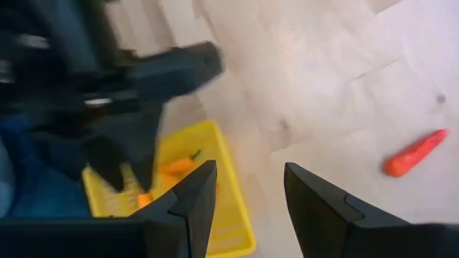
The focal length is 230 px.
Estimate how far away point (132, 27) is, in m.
0.29
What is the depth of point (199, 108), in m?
0.26
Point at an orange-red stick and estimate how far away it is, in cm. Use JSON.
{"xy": [415, 155], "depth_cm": 18.9}
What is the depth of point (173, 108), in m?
0.27
